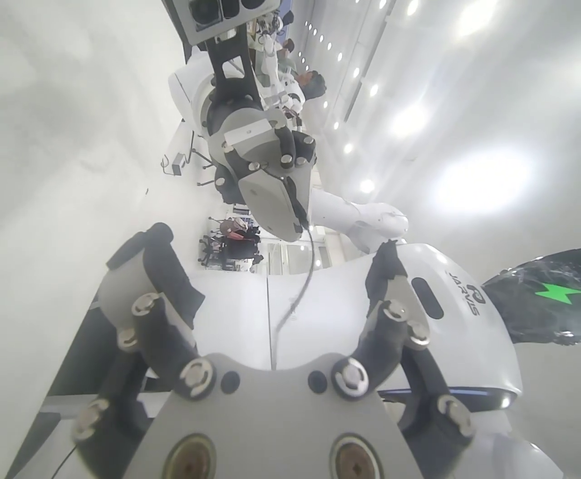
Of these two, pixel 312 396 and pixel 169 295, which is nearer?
pixel 312 396

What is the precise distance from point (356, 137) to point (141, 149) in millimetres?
5900

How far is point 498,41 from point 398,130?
1612mm

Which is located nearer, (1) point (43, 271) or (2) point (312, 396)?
(2) point (312, 396)

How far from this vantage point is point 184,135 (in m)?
2.51

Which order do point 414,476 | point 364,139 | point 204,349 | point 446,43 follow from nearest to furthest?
point 414,476
point 204,349
point 446,43
point 364,139

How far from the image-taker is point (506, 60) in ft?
9.37

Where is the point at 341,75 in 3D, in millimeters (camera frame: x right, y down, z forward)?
(1661, -4361, 5421)

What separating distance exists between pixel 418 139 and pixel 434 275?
15.691ft

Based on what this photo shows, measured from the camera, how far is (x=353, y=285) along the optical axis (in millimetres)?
383

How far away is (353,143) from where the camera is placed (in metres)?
5.32

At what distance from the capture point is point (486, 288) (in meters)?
0.45

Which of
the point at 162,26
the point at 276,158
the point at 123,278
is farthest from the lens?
the point at 162,26

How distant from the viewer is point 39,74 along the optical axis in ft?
0.54

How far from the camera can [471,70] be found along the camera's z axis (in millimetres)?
3187

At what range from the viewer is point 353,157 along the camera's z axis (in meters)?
5.34

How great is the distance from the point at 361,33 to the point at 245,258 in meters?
6.01

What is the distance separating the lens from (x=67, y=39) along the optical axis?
0.19 meters

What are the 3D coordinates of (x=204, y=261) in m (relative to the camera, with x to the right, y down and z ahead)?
(-1.362, 0.419, 3.669)

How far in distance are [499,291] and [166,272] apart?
621mm

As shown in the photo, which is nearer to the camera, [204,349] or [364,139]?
[204,349]

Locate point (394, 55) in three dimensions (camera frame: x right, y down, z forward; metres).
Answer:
(2.415, -3.825, 4.245)

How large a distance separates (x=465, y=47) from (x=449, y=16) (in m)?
0.71
